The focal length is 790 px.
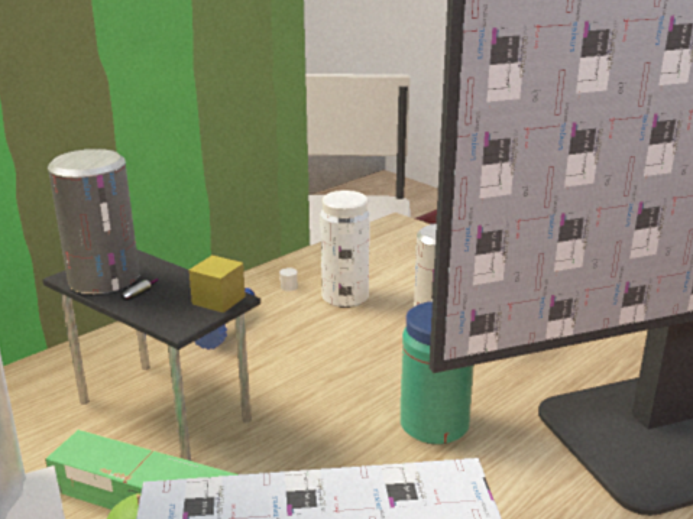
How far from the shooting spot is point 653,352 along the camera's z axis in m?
0.735

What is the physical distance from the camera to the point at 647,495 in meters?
0.678

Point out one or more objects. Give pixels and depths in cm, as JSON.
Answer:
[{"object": "can", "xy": [94, 220], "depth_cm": 69.3}, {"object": "jar", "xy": [427, 392], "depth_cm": 72.4}]

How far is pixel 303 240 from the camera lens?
4.847 feet

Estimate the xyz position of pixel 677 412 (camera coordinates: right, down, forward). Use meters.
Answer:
(0.319, 0.147, 0.763)

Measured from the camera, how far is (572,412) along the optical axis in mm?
783

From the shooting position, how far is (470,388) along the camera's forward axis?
74.2 centimetres

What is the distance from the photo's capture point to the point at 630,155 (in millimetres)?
603

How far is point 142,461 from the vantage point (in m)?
0.677

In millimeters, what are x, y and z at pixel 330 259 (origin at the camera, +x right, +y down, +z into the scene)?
(-20, 0, 967)

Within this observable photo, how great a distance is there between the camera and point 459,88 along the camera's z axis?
53.4cm
